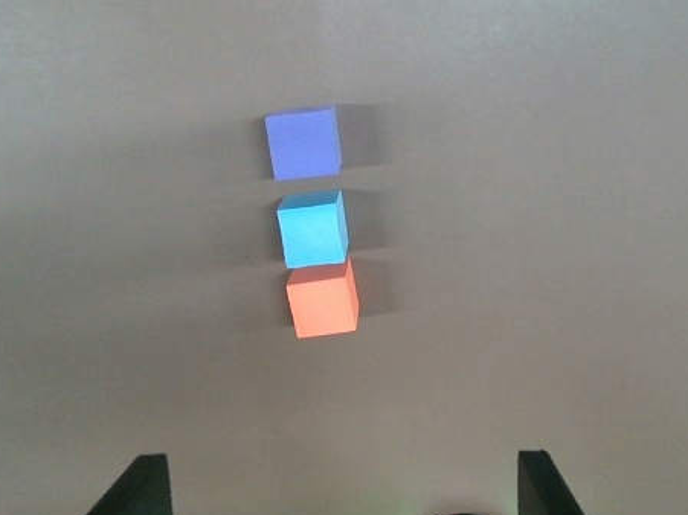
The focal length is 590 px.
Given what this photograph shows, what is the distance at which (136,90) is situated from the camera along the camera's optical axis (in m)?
0.602

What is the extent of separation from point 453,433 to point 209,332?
0.317 metres

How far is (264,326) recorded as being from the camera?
685mm

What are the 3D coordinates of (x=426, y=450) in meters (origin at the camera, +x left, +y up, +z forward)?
(-0.103, -0.239, 0.730)

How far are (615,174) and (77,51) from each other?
55.7 cm

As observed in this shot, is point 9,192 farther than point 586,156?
Yes

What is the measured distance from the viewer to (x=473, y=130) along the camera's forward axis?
59.0 cm

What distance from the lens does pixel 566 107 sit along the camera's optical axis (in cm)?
57.4

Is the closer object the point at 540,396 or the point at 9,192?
the point at 9,192

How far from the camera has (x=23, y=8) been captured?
22.94 inches

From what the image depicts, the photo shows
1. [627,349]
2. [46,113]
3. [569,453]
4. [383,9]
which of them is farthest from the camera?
[569,453]

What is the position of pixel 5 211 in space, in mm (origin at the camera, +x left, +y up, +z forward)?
(364, 51, 657)

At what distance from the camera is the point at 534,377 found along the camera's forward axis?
68.3cm

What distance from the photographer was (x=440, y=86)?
1.894 feet

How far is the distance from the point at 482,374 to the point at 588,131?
0.298 m

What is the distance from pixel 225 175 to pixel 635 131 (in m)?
0.425

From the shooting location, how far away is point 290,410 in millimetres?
723

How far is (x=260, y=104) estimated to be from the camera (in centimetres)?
59.7

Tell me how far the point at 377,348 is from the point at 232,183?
0.247 metres

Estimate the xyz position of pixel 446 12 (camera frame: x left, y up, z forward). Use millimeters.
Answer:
(-98, 234, 553)

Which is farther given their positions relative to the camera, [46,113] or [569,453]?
[569,453]

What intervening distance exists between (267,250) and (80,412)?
32.3 cm

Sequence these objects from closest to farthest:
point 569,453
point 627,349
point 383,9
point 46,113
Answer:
point 383,9 → point 46,113 → point 627,349 → point 569,453
